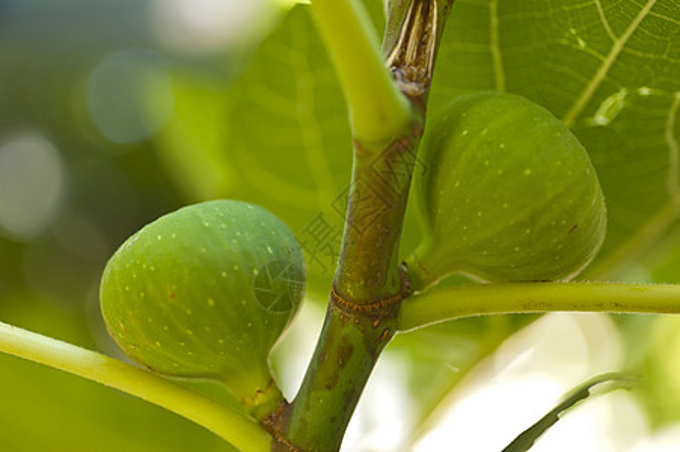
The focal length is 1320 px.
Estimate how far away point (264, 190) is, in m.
0.30
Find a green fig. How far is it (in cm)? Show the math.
Position in the image: (205, 293)
Endpoints: (106, 324), (302, 262)
Apparent span = √((302 - 106)² + (324 - 262)²) = 206 px
Physical span ≈ 3.5 cm
Distance from the camera = focal length × physical span / apparent span = 1320 × 3.5 / 206 = 22.4 cm
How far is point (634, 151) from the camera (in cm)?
26.1
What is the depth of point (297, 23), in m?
0.27
